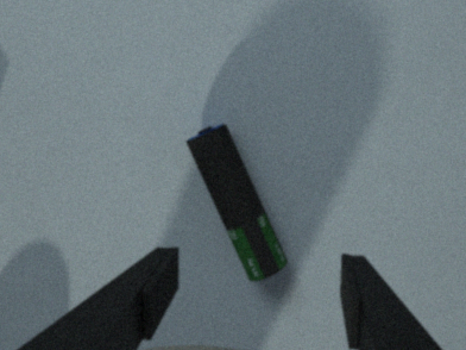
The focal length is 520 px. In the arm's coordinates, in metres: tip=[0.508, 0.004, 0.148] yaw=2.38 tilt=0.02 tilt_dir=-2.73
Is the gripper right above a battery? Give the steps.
Battery: at (237, 202)
Going straight down, the gripper lands at: (272, 200)
Gap right in the image ≈ -0.014 m
Gap up in the image ≈ 0.003 m
Image right, in the arm's axes = (cos(yaw), sin(yaw)) = (cos(2.38), sin(2.38)) = (-0.724, 0.690)
Image up, in the arm's axes = (-sin(yaw), cos(yaw)) = (-0.690, -0.724)
Move = gap right × image right + gap up × image up = -0.014 × (-0.724, 0.690) + 0.003 × (-0.690, -0.724) = (0.008, -0.012) m
Target = tip + move = (0.508, 0.004) + (0.008, -0.012) = (0.516, -0.008) m
Length of the move = √(0.008² + (-0.012)²) = 0.014 m
Lined up (within 0.02 m)? 0.014 < 0.02, so yes
